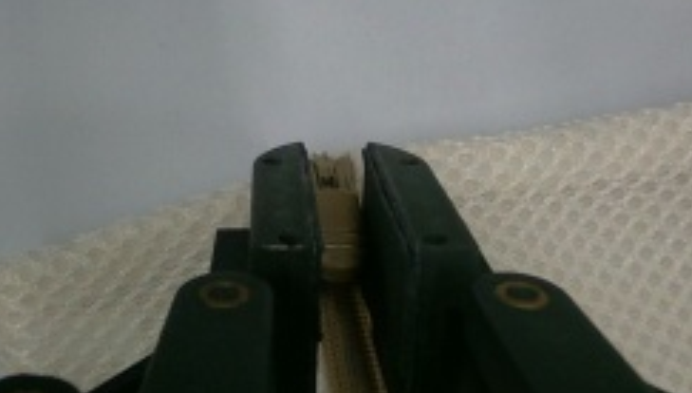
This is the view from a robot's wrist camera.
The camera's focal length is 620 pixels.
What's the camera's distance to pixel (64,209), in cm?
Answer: That's 12.0cm.
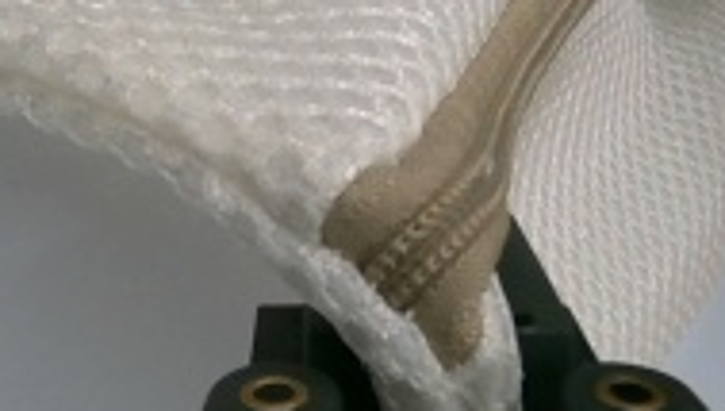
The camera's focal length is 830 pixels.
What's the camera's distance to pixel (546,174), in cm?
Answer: That's 17.0cm.
